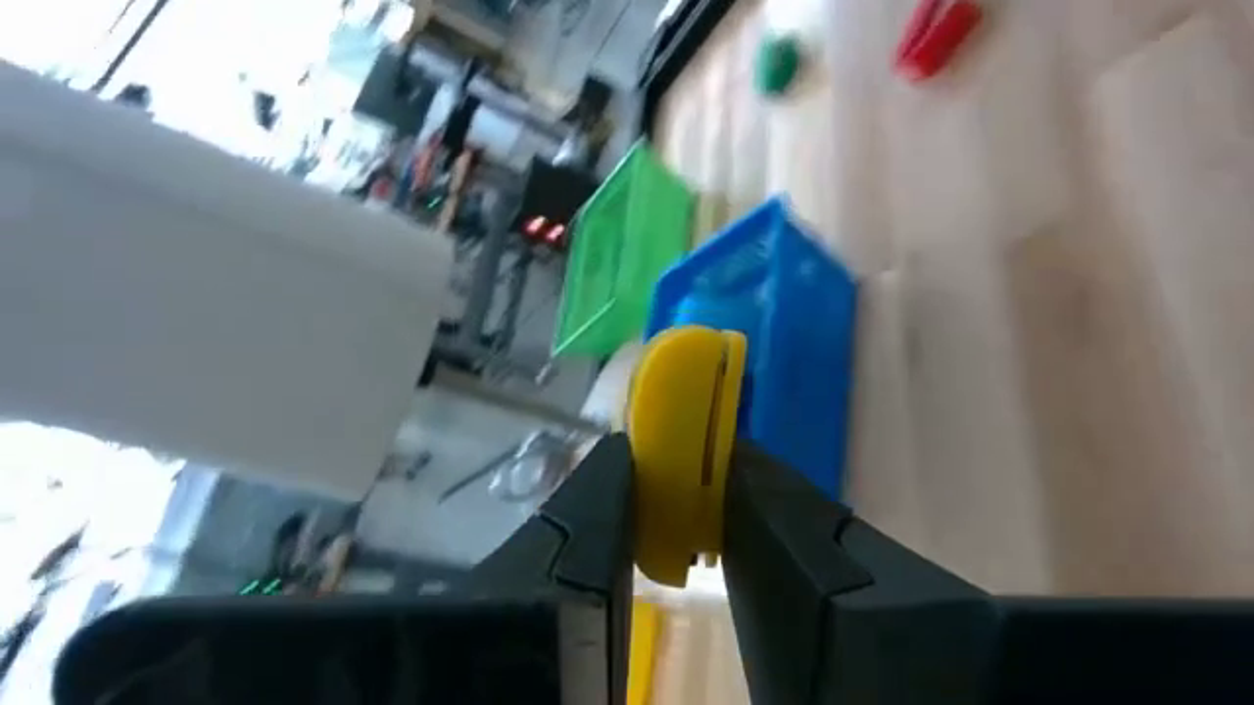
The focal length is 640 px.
how far away is the yellow tape roll at column 684, row 449 from the camera in this shot
Reply in plain English. Answer: About 93 mm.
Ignore everything else; how wide is the yellow tape roll at column 684, row 449? Reply in plain English. Answer: It's about 14 mm across.
How long is the yellow tape roll at column 684, row 449? Reply in plain English. Answer: Approximately 39 mm.
